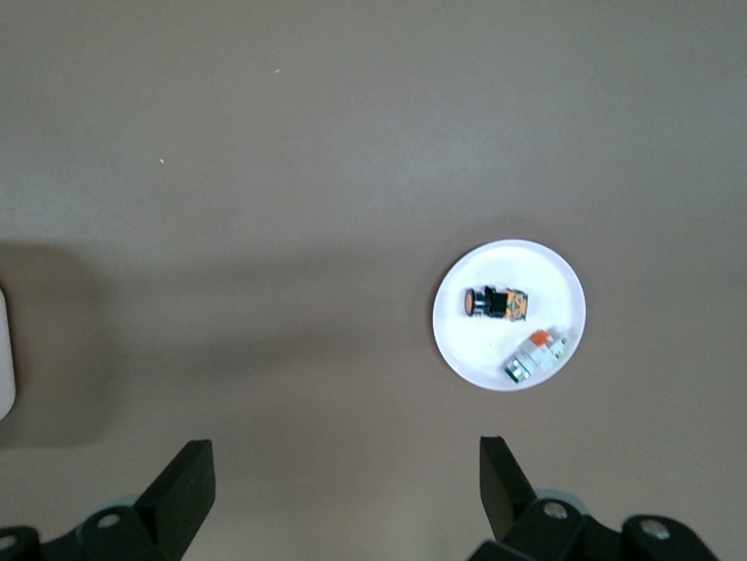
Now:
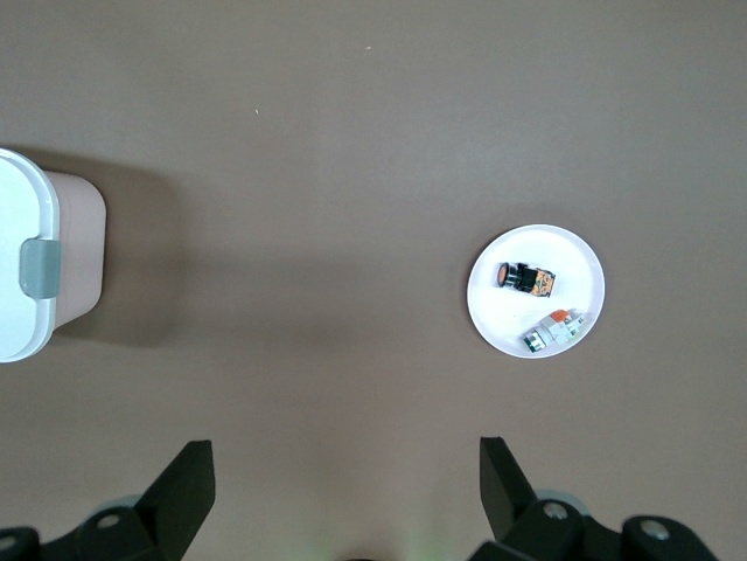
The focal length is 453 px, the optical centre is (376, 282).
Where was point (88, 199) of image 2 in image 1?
out of view
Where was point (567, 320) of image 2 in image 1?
[549, 343]
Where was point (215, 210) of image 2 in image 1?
[133, 279]
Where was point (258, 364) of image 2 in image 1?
[212, 442]
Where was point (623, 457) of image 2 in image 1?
[634, 479]
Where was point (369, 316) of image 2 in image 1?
[328, 370]
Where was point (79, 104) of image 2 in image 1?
out of view
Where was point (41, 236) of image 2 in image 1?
out of view
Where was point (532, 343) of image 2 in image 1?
[514, 372]
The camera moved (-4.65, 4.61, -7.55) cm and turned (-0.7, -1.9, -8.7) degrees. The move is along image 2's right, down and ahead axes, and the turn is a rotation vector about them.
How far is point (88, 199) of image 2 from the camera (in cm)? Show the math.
In image 1: out of view, so can't triangulate
Depth ~ 57.6 cm
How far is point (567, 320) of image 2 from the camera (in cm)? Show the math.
In image 1: (549, 343)
Lens distortion: small
Corrected for the turn = (549, 343) rotated by (0.7, 1.9, 8.7) degrees = (555, 365)
Disparity in y = 365 - 320 = 45 px
Pixels from centre = 365 - 282 = 83 px
Depth = (focal length * move down - pixels from centre * move ahead) / disparity = (453 * 4.61 - 83 * (-7.55)) / 45 = (2088.33 - (-626.65)) / 45 = 2714.98 / 45 = 60.3 cm
